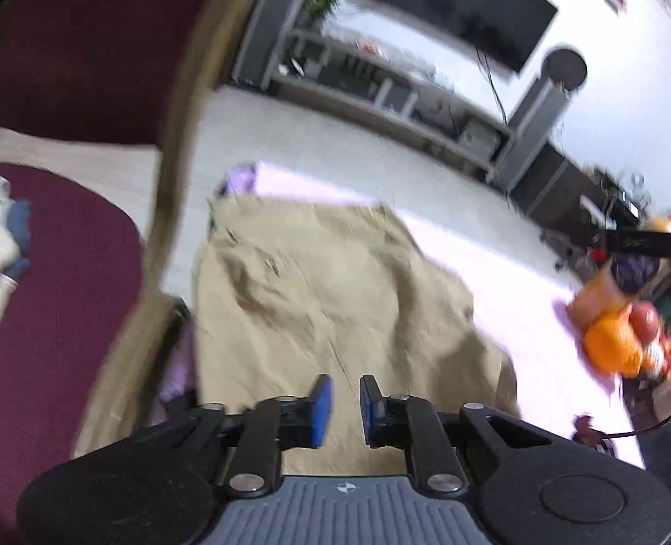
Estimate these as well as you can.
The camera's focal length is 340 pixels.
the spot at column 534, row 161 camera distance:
2.10m
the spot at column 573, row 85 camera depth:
1.73m
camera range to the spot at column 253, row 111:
1.67m
